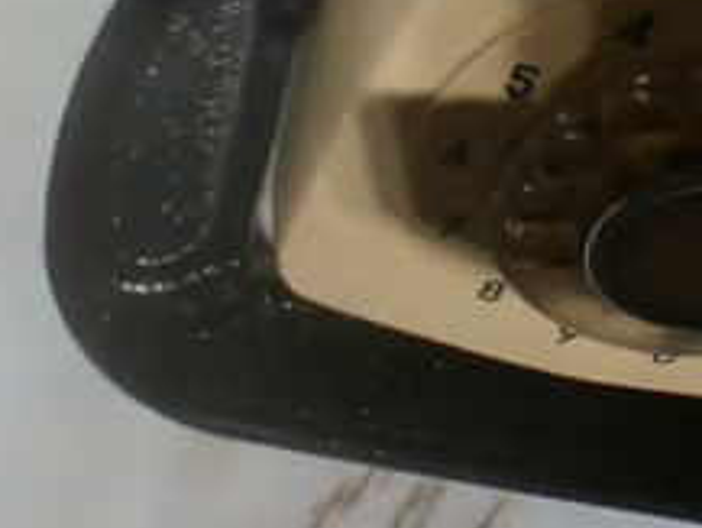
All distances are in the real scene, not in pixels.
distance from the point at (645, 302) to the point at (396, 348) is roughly 4 inches
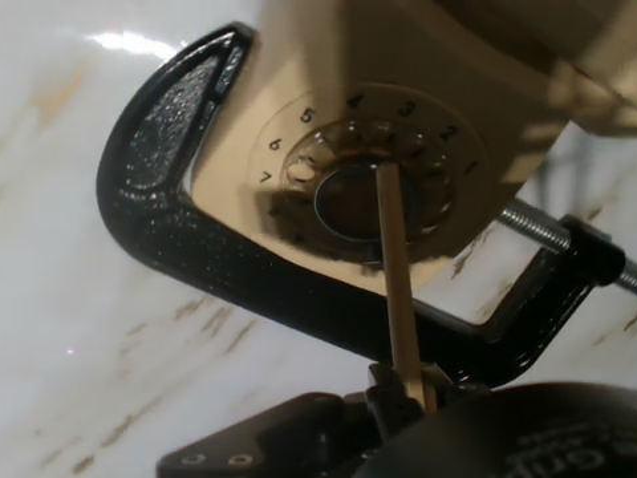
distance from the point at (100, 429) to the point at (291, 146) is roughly 10 inches
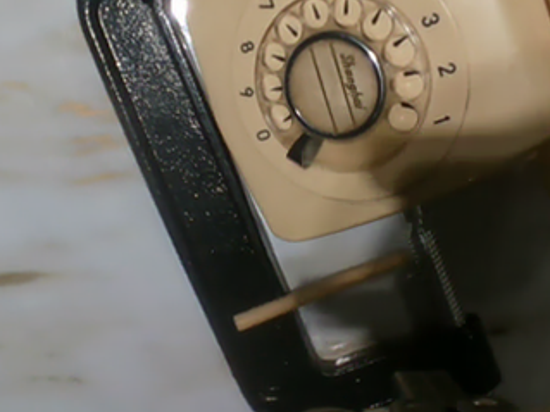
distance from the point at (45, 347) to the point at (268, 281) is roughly 5 inches
